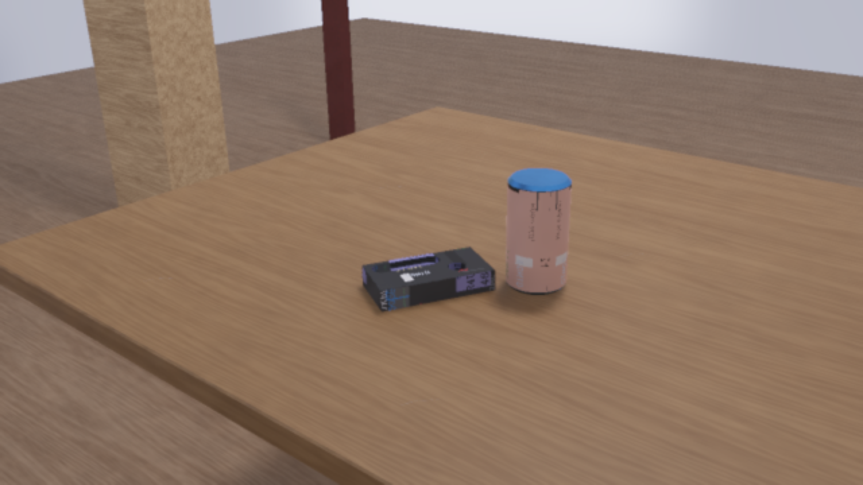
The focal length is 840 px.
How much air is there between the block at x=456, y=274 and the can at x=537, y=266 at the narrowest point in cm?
1.5

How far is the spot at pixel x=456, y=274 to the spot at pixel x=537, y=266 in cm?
8.5

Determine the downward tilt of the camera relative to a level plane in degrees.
23

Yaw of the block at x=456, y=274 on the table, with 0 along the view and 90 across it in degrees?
69

